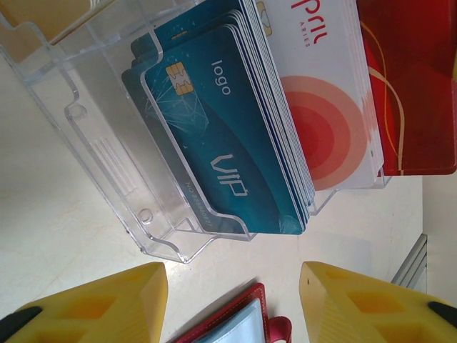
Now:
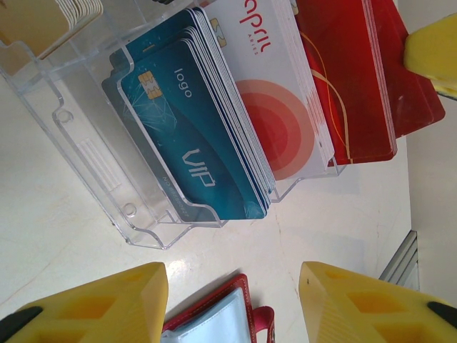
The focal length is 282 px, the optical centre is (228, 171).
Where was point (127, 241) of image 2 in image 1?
[142, 250]
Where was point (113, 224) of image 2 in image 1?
[128, 232]
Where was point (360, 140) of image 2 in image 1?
[417, 149]
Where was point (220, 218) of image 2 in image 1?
[249, 230]
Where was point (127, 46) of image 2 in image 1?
[155, 31]
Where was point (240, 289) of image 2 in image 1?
[257, 300]
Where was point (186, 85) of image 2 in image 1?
[224, 80]
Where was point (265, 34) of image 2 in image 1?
[322, 22]
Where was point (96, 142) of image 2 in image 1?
[111, 141]
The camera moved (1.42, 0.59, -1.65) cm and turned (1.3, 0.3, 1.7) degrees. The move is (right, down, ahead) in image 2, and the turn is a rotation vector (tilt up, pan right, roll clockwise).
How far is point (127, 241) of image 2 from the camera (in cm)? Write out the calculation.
Match in image 1: (142, 250)
Lens distortion: small
Without the rotation = (142, 250) rotated by (-1.3, -0.3, -1.7) degrees = (142, 260)
Parallax in y = 260 - 241 = 19 px
Pixels from centre = 260 - 171 = 89 px
Depth = (focal length * move down - pixels from centre * move ahead) / parallax = (282 * 0.59 - 89 * (-1.65)) / 19 = (166.38 - (-146.85)) / 19 = 313.23 / 19 = 16.5 cm
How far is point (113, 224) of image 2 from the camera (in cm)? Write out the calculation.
Match in image 1: (128, 232)
Lens distortion: small
Without the rotation = (128, 232) rotated by (-1.3, -0.3, -1.7) degrees = (128, 242)
Parallax in y = 242 - 224 = 18 px
Pixels from centre = 242 - 171 = 71 px
Depth = (focal length * move down - pixels from centre * move ahead) / parallax = (282 * 0.59 - 71 * (-1.65)) / 18 = (166.38 - (-117.15)) / 18 = 283.53 / 18 = 15.8 cm
